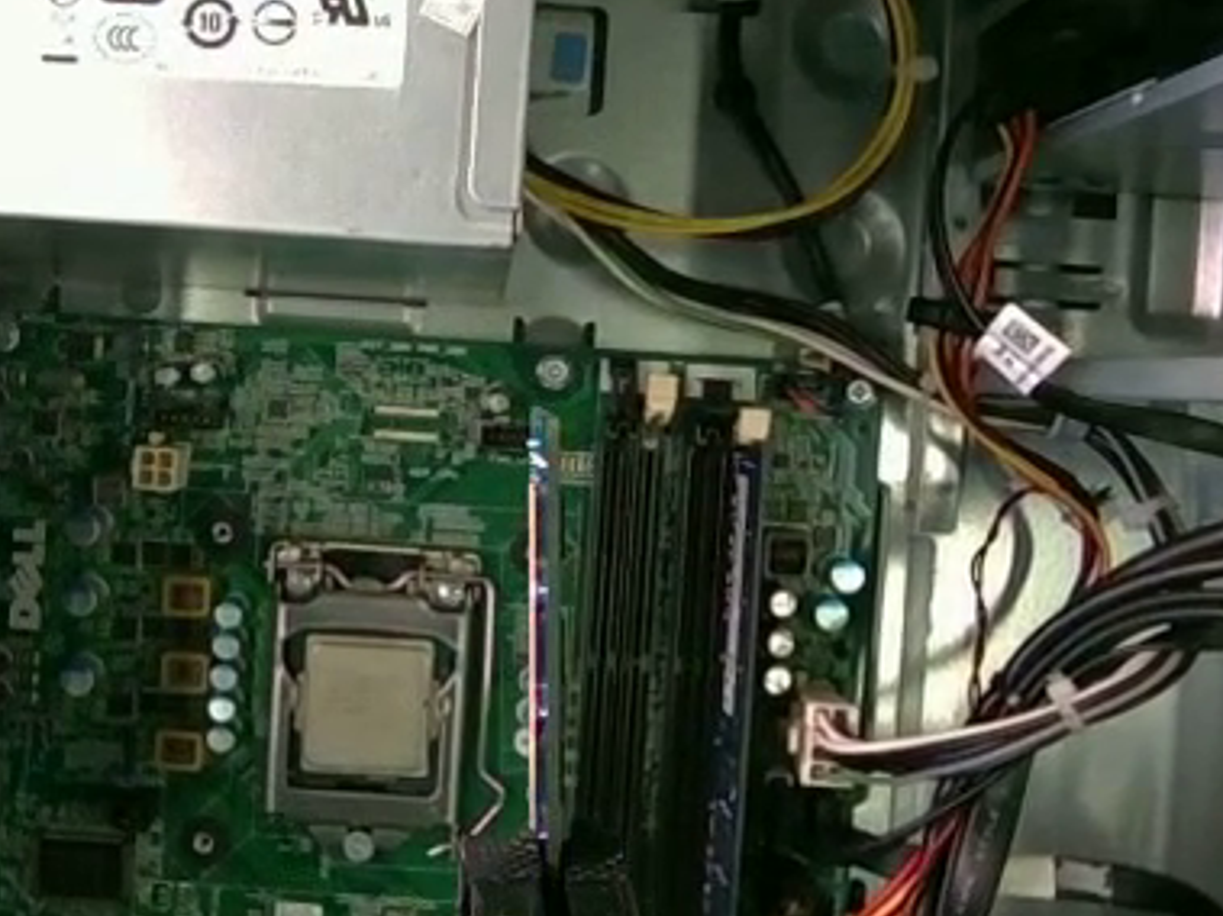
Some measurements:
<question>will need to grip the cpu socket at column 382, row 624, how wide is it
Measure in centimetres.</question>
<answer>4.6 centimetres</answer>
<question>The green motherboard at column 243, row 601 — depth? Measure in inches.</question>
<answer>11.9 inches</answer>
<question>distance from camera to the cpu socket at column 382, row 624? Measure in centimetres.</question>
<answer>30.0 centimetres</answer>
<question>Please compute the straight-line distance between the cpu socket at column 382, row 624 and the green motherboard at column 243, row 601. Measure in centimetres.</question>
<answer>3.4 centimetres</answer>
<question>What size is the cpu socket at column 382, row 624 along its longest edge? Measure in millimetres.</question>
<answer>66 millimetres</answer>
